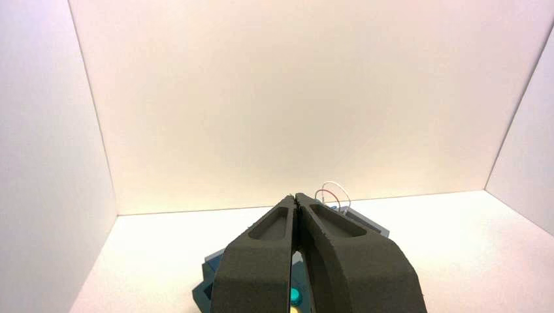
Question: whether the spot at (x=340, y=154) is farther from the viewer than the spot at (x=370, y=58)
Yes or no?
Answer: yes

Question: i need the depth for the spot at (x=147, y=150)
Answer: 69.5 centimetres

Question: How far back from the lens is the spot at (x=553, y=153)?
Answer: 73.5 centimetres

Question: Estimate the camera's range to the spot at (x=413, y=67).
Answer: 70.4 centimetres

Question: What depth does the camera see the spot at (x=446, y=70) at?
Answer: 72.2 centimetres

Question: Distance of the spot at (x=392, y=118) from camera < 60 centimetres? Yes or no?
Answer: no

